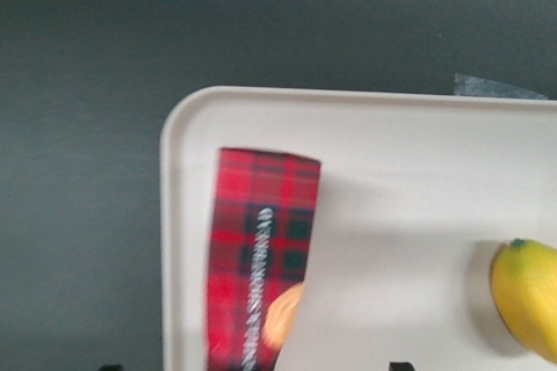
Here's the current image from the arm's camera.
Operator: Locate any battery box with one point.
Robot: I can't spot any battery box.
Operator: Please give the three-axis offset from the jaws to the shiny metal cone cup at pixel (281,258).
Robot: I can't tell, because I don't see any shiny metal cone cup.
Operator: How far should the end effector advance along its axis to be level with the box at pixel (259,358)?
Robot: 0.9 cm.
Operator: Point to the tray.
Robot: (400,171)
